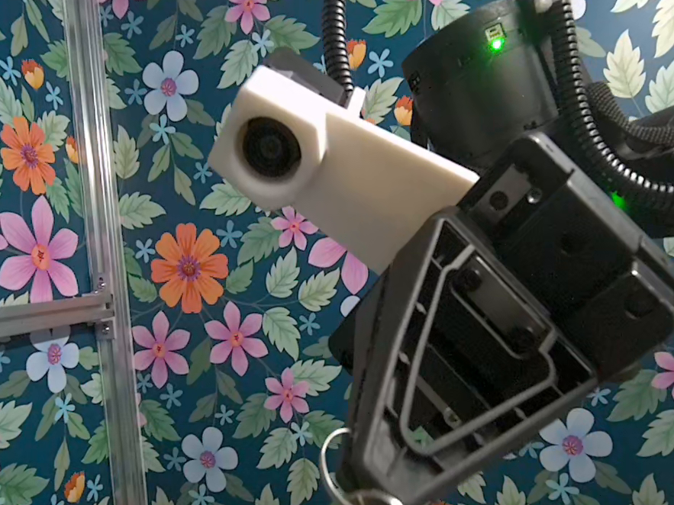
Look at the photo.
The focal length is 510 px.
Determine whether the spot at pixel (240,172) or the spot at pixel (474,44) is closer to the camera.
the spot at pixel (240,172)

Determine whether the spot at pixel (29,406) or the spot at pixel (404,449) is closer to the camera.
the spot at pixel (404,449)

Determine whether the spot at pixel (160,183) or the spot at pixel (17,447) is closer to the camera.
the spot at pixel (17,447)

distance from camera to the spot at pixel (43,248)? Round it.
66 centimetres

